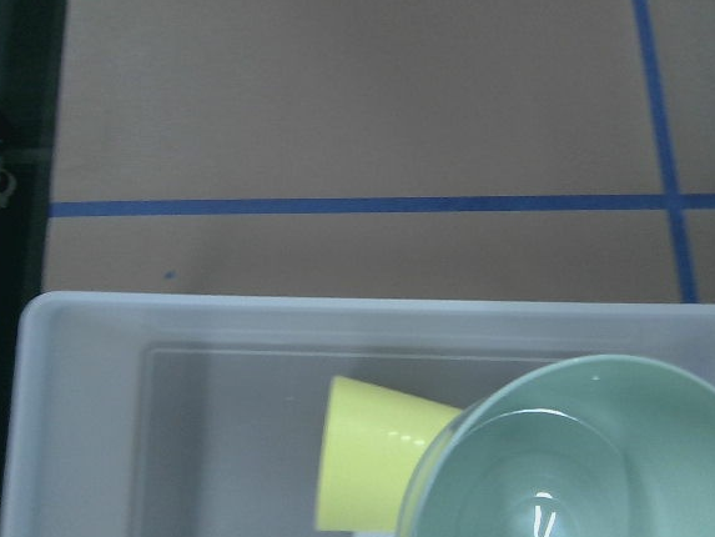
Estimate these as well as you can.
**At which pixel can you see the mint bowl, and how far away, in cm?**
(584, 466), 21.3cm

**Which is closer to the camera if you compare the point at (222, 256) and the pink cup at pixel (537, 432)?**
can't see any pink cup

